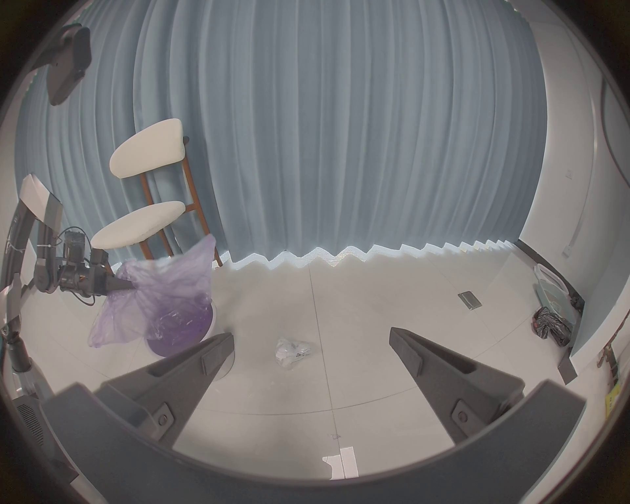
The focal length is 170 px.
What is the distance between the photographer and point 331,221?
88.8cm

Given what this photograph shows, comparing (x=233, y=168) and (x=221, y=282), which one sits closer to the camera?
(x=233, y=168)

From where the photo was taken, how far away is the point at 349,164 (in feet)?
2.375

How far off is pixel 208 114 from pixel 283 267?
2.732ft

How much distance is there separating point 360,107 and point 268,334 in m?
1.024

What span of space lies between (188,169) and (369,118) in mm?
869

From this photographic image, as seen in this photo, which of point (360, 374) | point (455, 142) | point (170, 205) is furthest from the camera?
point (455, 142)

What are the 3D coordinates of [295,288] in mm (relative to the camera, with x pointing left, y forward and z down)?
(89, 814, 172)

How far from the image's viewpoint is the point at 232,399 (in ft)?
1.295

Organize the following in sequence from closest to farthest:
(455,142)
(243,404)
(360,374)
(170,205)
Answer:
(243,404)
(360,374)
(170,205)
(455,142)

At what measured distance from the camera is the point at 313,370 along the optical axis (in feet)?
1.621

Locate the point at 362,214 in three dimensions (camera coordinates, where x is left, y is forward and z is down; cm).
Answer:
(-27.1, 91.3, -21.0)

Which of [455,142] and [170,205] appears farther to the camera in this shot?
[455,142]

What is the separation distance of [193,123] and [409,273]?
4.372 feet

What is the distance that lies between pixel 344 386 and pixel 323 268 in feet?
1.946

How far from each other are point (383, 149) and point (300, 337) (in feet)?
2.929

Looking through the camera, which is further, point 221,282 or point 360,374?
point 221,282

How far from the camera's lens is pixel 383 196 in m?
0.832

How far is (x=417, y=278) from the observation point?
0.846m

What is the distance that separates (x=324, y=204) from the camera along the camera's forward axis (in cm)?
87.5

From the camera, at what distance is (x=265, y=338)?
59.1 centimetres

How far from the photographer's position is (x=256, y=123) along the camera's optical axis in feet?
1.888

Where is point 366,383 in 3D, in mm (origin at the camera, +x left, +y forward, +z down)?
(-167, 448, 417)
